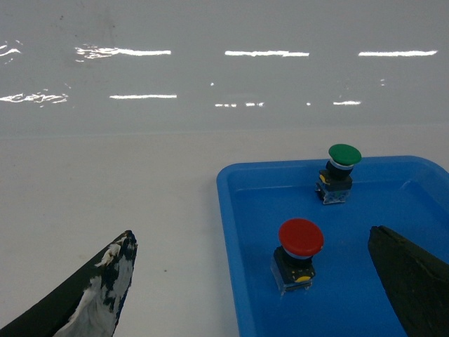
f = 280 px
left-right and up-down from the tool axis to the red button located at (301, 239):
Right 52 mm and down 96 mm.
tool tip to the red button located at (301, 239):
149 mm.
